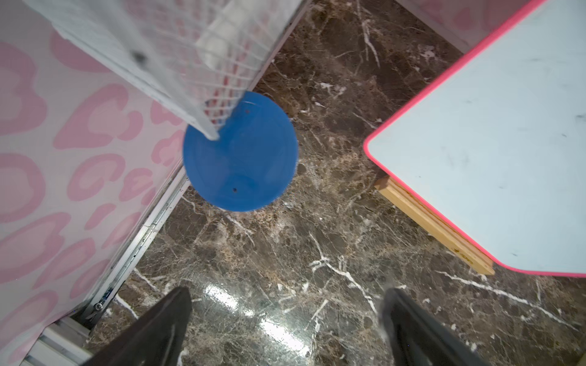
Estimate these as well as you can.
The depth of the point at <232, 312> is 12.1 inches.
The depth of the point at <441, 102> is 7.2 inches.
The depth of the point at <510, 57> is 5.5 inches.
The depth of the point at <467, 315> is 13.3 inches.
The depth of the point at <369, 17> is 13.8 inches.
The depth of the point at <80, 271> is 11.1 inches.
